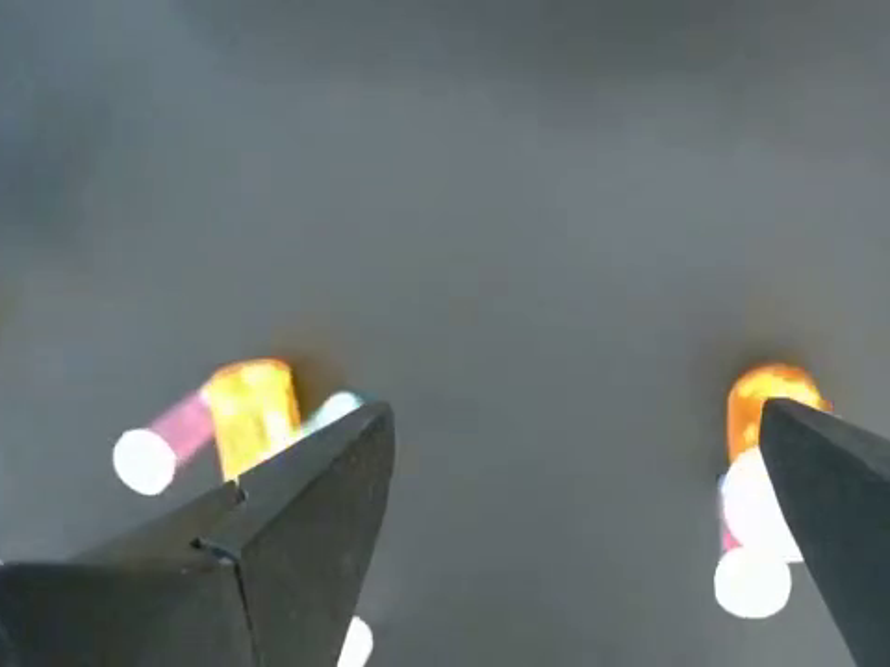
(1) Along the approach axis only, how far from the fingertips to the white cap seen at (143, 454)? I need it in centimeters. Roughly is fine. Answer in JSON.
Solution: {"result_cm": 15}
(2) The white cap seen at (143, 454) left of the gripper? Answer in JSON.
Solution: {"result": true}
